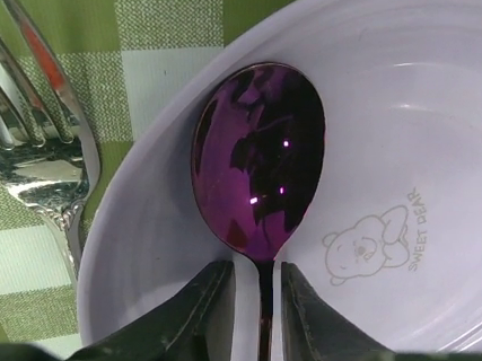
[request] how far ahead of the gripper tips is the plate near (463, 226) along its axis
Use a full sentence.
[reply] In the gripper's forward direction, the gap from the tips to the plate near (463, 226) measures 2.2 centimetres.
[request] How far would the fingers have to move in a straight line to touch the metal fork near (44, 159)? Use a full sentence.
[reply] The gap between the jaw tips and the metal fork near (44, 159) is about 7.2 centimetres.
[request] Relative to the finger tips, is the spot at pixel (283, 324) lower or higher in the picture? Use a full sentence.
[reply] In the picture, the spot at pixel (283, 324) appears lower than the finger tips.
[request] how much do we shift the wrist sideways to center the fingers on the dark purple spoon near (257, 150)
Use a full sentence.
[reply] To line the gripper up with the dark purple spoon near (257, 150), it needs to move 0.2 centimetres right.
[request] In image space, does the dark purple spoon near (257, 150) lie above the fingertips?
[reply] Yes.
